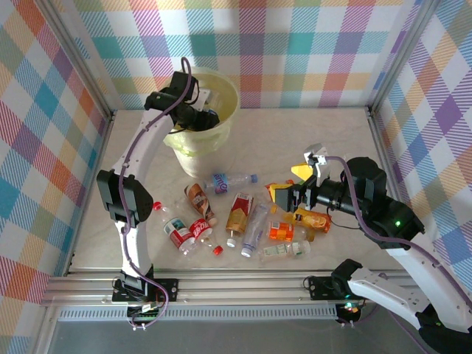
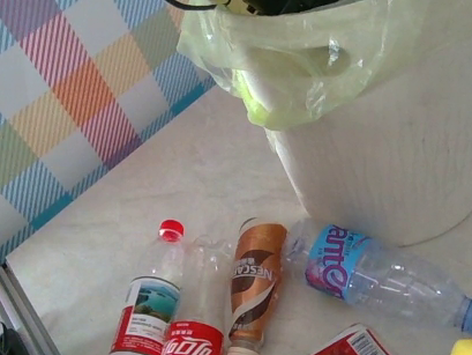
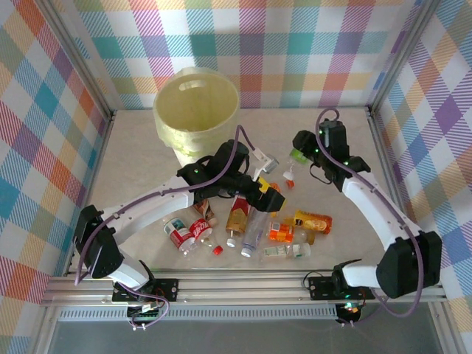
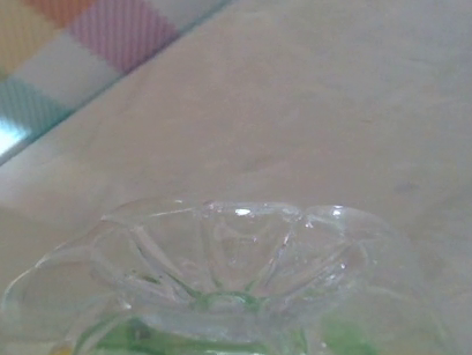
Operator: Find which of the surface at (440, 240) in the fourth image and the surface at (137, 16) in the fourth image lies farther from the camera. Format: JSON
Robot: {"result": "surface at (137, 16) in the fourth image"}
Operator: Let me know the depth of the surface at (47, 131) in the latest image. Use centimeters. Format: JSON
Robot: {"result_cm": 56}
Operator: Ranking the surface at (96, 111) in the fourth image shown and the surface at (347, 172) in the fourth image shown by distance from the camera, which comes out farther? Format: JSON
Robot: {"result": "surface at (96, 111) in the fourth image shown"}
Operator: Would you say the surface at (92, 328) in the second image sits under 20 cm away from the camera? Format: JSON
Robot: {"result": false}
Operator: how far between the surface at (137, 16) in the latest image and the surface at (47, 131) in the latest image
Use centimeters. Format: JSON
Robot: {"result_cm": 19}
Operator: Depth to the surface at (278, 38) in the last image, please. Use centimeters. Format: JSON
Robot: {"result_cm": 41}
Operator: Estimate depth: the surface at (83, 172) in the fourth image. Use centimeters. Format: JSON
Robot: {"result_cm": 50}
